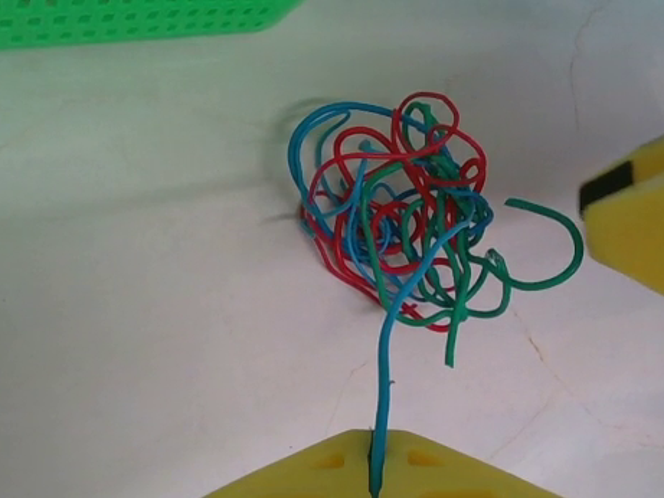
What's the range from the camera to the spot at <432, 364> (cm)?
24.1 cm
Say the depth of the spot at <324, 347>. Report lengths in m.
0.220 m
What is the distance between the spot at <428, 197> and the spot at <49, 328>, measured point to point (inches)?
5.5 in
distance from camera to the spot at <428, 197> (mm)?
220 mm
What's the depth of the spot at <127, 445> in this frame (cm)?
17.9 cm
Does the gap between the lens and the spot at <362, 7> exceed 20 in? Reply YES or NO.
NO
